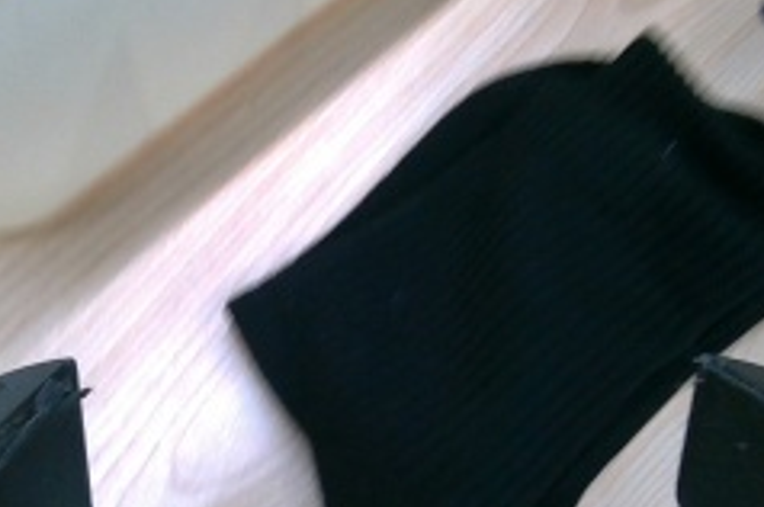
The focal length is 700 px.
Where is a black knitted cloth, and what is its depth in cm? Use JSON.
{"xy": [585, 235], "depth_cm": 18.6}
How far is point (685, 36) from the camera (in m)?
0.213
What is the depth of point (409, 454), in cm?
16.7
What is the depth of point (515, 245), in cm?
18.3
